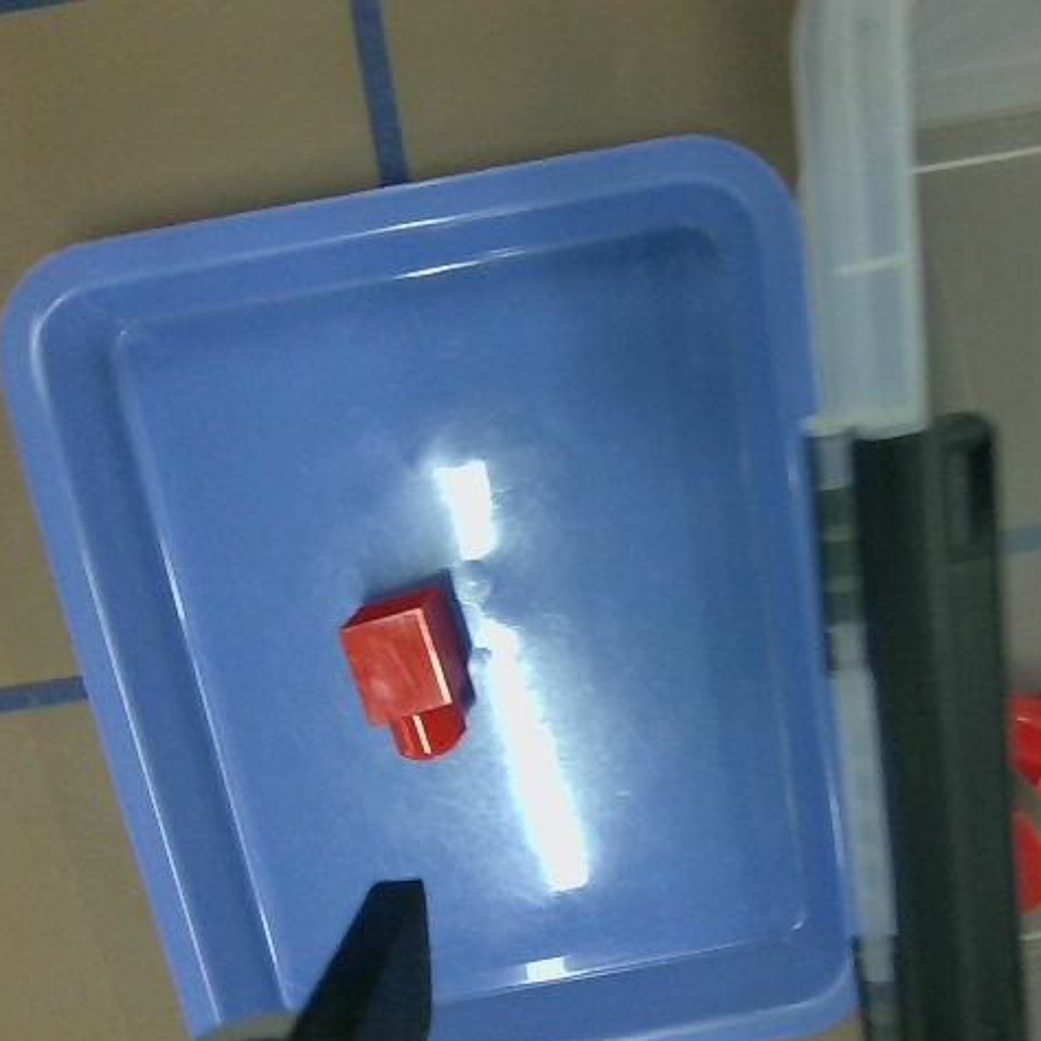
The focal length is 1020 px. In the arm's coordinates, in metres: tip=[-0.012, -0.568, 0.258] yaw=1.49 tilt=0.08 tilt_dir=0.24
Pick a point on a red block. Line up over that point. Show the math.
Red block: at (400, 642)
Going straight down, the gripper lands at: (671, 574)
Offset right in the image ≈ -0.093 m
Offset up in the image ≈ -0.013 m
Image right, in the arm's axes = (cos(yaw), sin(yaw)) = (cos(1.49), sin(1.49)) = (0.081, 0.997)
Image up, in the arm's axes = (-sin(yaw), cos(yaw)) = (-0.997, 0.081)
Move = offset right × image right + offset up × image up = -0.093 × (0.081, 0.997) + (-0.013) × (-0.997, 0.081) = (0.005, -0.094) m
Goal = tip + move = (-0.012, -0.568) + (0.005, -0.094) = (-0.007, -0.662) m
Distance to move = √(0.005² + (-0.094)²) = 0.094 m
Lined up before the move (within 0.02 m)? 0.094 ≥ 0.02, so no
